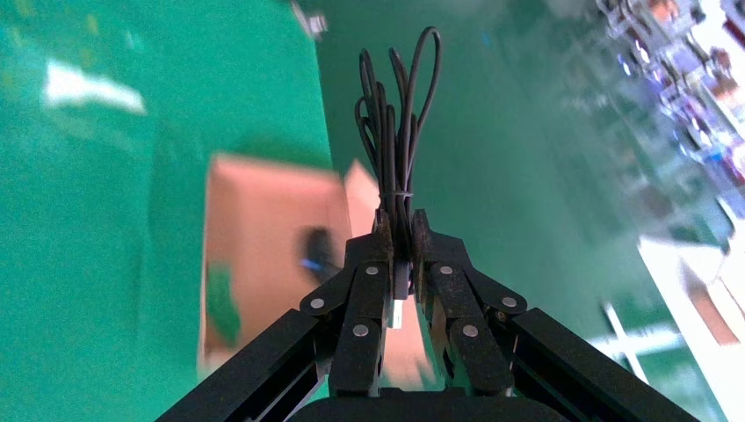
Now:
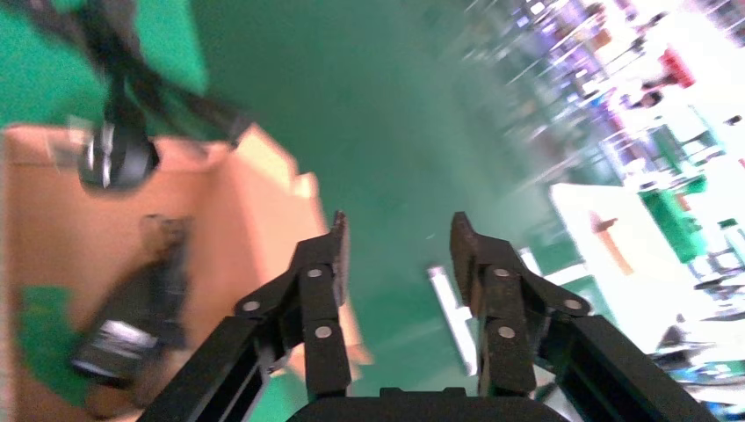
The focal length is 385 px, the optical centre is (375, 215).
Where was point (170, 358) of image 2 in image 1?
hidden
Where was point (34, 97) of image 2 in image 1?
[226, 134]
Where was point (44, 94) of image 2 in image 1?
[232, 132]
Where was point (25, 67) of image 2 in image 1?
[223, 113]
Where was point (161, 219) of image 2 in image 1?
[297, 229]
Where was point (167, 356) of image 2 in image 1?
hidden
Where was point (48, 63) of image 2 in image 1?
[236, 111]
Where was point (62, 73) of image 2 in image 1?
[243, 117]
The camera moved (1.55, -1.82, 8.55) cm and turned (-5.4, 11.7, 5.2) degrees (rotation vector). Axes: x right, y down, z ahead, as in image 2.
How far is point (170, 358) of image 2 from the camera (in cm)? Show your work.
In image 1: hidden, so can't triangulate
Depth ≈ 33.9 cm
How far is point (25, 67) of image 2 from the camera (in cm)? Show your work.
In image 1: (223, 113)
Lens distortion: small
Without the rotation = (223, 113) rotated by (5.4, -11.7, -5.2) degrees = (104, 79)
Disparity in x = 104 - 25 = 79 px
Pixels from centre = 104 - 375 = -271 px
Depth = (focal length × move right - pixels from centre × move ahead) / disparity = (385 × 1.55 - (-271) × 8.55) / 79 = (596.75 - (-2317.05)) / 79 = 2913.8 / 79 = 36.9 cm
